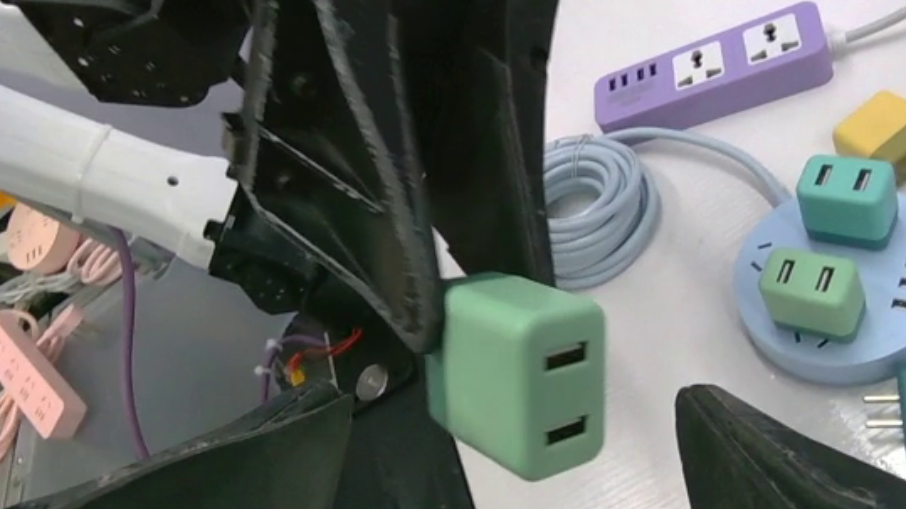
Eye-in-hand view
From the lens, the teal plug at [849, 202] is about 30.7 centimetres away.
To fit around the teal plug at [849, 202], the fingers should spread 4.5 centimetres.
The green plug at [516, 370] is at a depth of 14.0 centimetres.
